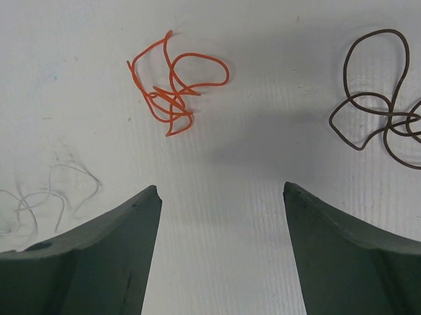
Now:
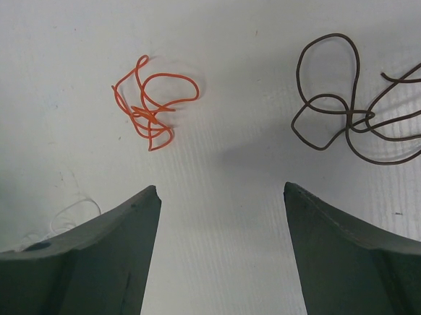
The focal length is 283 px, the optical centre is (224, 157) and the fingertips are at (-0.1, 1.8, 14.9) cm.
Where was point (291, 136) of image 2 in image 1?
[324, 132]
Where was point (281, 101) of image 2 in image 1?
[317, 95]
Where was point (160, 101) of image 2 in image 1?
[185, 82]
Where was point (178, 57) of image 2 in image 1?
[205, 36]
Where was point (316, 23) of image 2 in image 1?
[365, 15]
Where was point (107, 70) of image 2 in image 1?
[120, 43]
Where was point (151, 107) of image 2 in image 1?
[177, 88]
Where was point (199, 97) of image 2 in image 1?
[227, 82]
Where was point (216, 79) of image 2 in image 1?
[247, 65]
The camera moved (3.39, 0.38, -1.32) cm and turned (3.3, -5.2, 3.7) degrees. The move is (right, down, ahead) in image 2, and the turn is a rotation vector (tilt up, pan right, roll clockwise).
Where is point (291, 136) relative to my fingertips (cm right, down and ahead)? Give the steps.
Match in image 1: (324, 132)
Lens distortion: small
Corrected for the turn = (324, 132) rotated by (-3.3, 5.2, -3.7) degrees = (352, 140)
Disparity in x = 352 - 291 = 61 px
Pixels from centre = 352 - 224 = 128 px
Depth = (focal length × move right - pixels from centre × move ahead) / disparity = (283 × 3.39 - 128 × (-1.32)) / 61 = (959.37 - (-168.96)) / 61 = 1128.33 / 61 = 18.5 cm
Right of the camera = (x - centre x) × depth / focal length = (291 - 224) × 18.5 / 283 = 4.4 cm
Down from the camera = (y - centre y) × depth / focal length = (136 - 157) × 18.5 / 283 = -1.4 cm
From the fingertips = (right, down, depth) - fingertips = (4.4, -1.4, 18.5) - (-0.1, 1.8, 14.9) = (4.5, -3.2, 3.6) cm
Would closing now pinch that exact spot? no
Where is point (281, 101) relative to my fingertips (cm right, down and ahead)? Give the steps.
Match in image 1: (317, 95)
Lens distortion: small
Corrected for the turn = (317, 95) rotated by (-3.3, 5.2, -3.7) degrees = (341, 103)
Disparity in x = 341 - 281 = 60 px
Pixels from centre = 341 - 224 = 117 px
Depth = (focal length × move right - pixels from centre × move ahead) / disparity = (283 × 3.39 - 117 × (-1.32)) / 60 = (959.37 - (-154.44)) / 60 = 1113.81 / 60 = 18.6 cm
Right of the camera = (x - centre x) × depth / focal length = (281 - 224) × 18.6 / 283 = 3.7 cm
Down from the camera = (y - centre y) × depth / focal length = (101 - 157) × 18.6 / 283 = -3.7 cm
From the fingertips = (right, down, depth) - fingertips = (3.7, -3.7, 18.6) - (-0.1, 1.8, 14.9) = (3.8, -5.5, 3.7) cm
Would closing now pinch that exact spot? no
